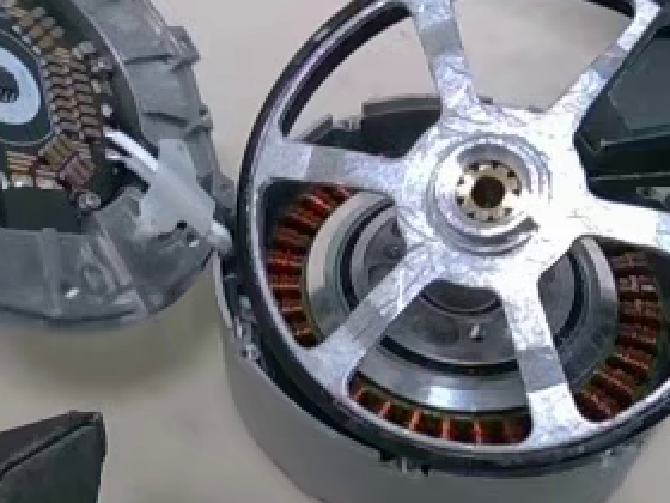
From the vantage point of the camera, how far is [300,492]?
16.3cm

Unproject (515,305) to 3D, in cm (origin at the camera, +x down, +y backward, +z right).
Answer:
(0.8, -13.2, 2.5)

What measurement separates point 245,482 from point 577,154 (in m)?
0.080

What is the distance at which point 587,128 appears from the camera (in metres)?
0.127

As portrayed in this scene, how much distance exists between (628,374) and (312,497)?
0.057 metres

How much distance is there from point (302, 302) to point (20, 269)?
1.70 inches

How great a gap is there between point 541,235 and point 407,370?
3.0 centimetres

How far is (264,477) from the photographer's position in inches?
6.48

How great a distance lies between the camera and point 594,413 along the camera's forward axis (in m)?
0.138

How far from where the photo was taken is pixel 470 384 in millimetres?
144

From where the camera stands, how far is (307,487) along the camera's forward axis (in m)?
0.160

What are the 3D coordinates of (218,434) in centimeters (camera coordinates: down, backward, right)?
(3.3, -16.9, -2.1)

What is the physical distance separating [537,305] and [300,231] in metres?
0.042

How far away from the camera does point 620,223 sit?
12.6cm

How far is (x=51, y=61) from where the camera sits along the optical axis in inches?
5.72

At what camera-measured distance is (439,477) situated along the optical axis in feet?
0.480

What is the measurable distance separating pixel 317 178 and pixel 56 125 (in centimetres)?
4.0

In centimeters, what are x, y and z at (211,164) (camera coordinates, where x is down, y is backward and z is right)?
(-1.4, -15.9, -2.1)
